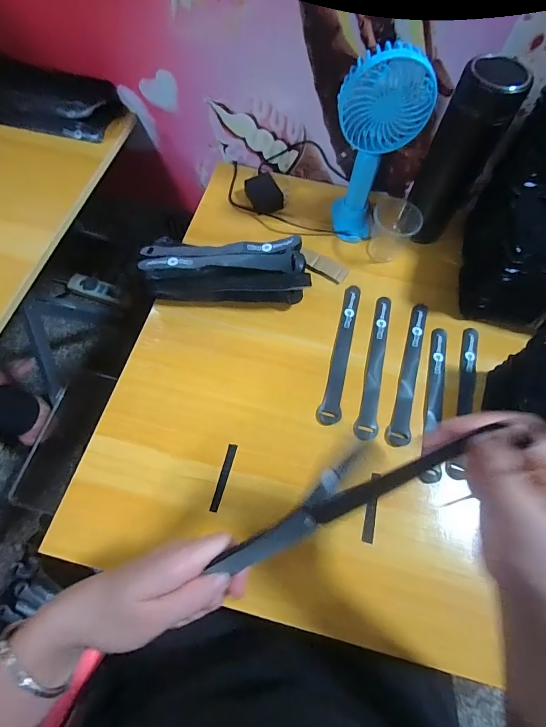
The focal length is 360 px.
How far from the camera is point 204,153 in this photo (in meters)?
0.678

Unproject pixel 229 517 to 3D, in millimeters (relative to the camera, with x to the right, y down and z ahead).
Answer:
(-46, 164, 383)

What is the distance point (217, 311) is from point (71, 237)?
828 millimetres

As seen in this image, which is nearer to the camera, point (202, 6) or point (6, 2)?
point (202, 6)

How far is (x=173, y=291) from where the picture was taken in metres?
0.459

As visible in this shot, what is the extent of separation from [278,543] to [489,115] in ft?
1.651

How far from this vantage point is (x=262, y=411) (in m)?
0.434

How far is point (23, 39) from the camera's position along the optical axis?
660 millimetres

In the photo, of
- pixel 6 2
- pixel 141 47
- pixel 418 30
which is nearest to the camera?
pixel 418 30

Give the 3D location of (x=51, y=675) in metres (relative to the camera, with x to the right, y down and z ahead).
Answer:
(-0.149, 0.211, 0.244)

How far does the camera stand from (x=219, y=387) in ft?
1.468

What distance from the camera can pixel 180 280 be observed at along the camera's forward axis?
45.0cm

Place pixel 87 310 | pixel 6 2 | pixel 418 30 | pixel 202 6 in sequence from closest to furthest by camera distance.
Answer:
pixel 418 30 < pixel 202 6 < pixel 6 2 < pixel 87 310

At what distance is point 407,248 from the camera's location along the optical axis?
553 mm

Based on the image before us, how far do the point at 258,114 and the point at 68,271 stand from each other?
79.6 cm

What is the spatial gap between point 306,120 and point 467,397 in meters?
0.485

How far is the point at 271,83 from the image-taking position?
544 millimetres

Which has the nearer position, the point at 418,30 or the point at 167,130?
the point at 418,30

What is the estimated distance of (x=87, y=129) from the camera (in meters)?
0.608

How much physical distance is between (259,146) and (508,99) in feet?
1.236

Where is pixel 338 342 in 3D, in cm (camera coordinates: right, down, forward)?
(8.7, -2.7, 47.6)

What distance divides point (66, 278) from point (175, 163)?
0.597 m

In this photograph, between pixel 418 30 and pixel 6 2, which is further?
pixel 6 2
